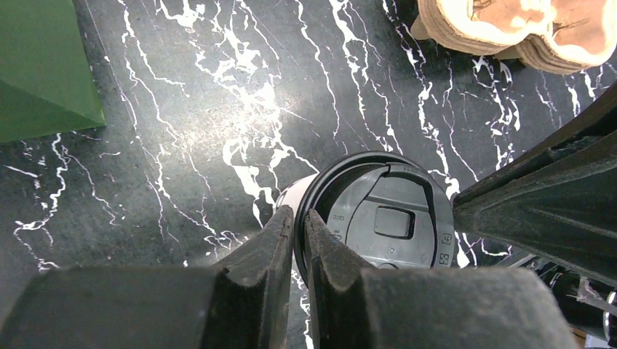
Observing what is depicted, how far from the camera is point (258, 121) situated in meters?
0.258

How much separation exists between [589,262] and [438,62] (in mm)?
241

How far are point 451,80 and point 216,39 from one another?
0.235 metres

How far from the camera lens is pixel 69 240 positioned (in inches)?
8.45

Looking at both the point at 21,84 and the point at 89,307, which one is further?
the point at 21,84

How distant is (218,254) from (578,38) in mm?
405

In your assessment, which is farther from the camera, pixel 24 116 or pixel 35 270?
pixel 35 270

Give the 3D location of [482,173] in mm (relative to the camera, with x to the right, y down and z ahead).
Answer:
(194, -4, 336)

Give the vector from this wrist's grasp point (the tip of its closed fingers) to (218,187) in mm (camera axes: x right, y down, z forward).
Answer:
(-64, -10, 98)

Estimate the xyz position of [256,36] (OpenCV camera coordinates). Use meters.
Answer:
(-0.038, -0.116, 0.258)

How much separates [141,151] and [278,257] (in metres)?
0.181

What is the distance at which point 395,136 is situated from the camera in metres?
0.301

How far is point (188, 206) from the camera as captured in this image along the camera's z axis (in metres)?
0.240

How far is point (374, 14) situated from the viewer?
29.5cm

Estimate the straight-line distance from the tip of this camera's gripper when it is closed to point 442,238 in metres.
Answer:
0.074

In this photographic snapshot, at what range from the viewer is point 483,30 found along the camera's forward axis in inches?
10.08

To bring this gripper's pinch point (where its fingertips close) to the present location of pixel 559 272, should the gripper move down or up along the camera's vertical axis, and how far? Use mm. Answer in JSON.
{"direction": "down", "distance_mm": 89}

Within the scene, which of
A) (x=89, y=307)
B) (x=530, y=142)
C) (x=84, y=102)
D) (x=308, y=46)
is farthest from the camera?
(x=530, y=142)

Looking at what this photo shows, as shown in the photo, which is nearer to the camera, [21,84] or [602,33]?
[21,84]

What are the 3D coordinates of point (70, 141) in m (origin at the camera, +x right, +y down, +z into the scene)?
(-0.161, -0.025, 0.216)

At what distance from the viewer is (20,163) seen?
20.6 cm

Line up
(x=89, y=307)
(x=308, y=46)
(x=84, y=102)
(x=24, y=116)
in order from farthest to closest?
1. (x=308, y=46)
2. (x=84, y=102)
3. (x=24, y=116)
4. (x=89, y=307)

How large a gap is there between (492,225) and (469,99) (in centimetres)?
22.3

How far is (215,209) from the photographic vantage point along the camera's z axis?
24.6 cm

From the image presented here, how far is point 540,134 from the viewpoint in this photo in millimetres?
366

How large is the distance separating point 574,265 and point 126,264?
26.3 cm

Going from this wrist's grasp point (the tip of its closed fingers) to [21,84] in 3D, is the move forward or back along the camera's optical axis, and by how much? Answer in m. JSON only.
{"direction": "back", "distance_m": 0.043}
